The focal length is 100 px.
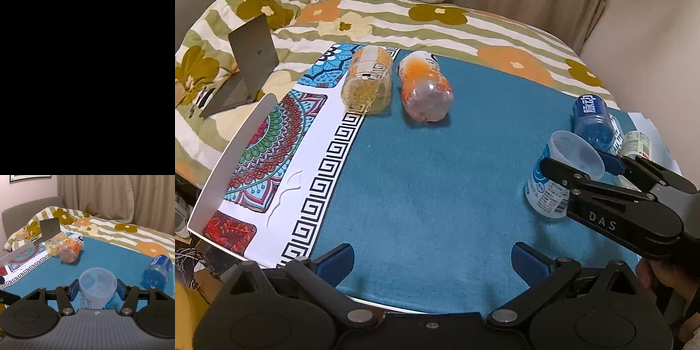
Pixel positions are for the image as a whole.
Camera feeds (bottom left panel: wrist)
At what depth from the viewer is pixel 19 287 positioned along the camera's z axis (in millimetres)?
233

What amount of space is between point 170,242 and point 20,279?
120.1 centimetres

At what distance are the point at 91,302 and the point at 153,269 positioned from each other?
15.7 centimetres

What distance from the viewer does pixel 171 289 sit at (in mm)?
191

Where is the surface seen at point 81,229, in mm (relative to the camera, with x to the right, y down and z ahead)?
(-65, -369, 1065)

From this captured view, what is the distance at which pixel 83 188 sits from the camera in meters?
1.296

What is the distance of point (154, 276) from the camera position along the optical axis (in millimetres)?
182

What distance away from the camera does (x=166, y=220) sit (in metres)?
0.959

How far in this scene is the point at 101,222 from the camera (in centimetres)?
116.6

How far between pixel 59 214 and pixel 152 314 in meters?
1.410

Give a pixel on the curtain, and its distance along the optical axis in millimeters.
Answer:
(122, 196), 1070 millimeters

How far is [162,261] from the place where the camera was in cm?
19.3

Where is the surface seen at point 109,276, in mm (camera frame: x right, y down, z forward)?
(29, 18, 130)

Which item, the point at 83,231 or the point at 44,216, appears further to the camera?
the point at 44,216

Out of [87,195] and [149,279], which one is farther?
[87,195]

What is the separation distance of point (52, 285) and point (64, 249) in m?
0.104

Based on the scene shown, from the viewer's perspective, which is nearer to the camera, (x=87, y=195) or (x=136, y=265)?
(x=136, y=265)

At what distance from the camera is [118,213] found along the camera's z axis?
1.256 m

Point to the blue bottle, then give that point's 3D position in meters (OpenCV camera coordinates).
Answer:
(157, 271), at (0.147, 0.021, 0.174)
